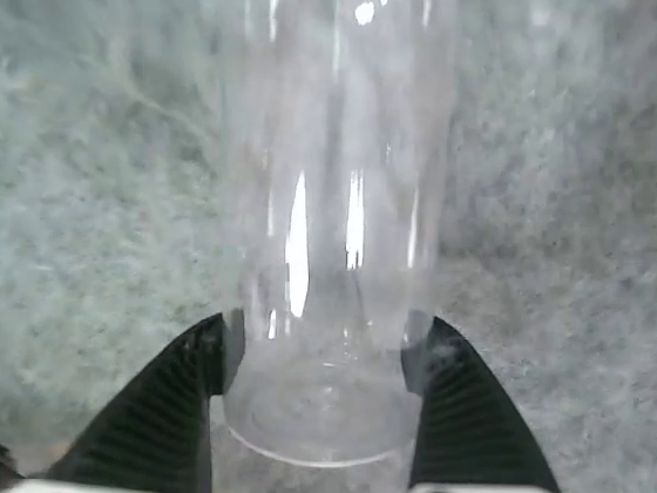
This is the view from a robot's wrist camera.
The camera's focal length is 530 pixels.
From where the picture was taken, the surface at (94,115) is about 5.0 inches away.
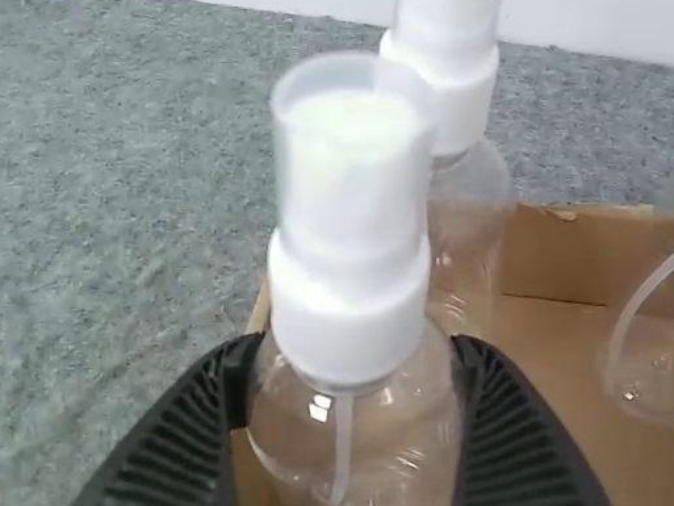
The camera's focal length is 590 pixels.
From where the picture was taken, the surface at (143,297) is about 10.3 inches away.
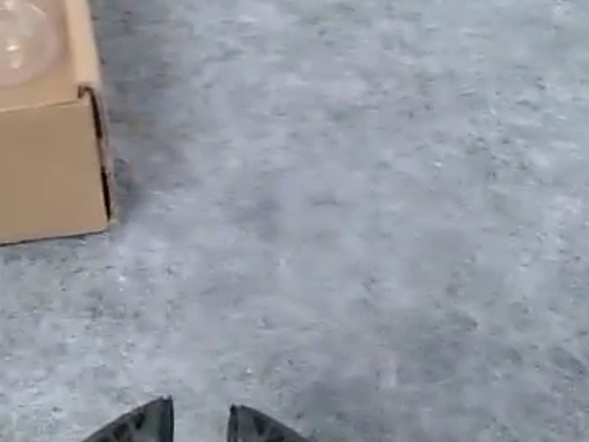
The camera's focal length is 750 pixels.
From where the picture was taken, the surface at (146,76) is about 9.9 inches away.
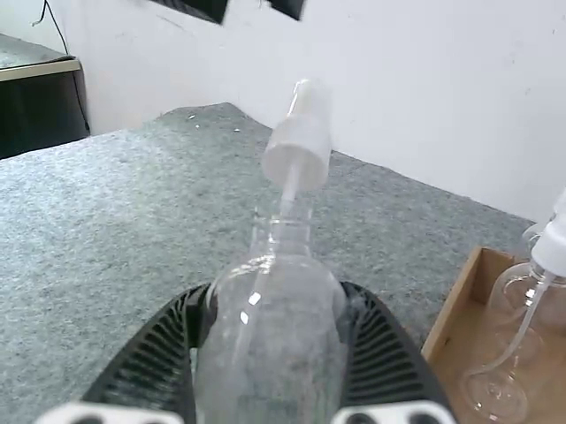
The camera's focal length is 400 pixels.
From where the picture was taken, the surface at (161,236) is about 15.4 inches away.
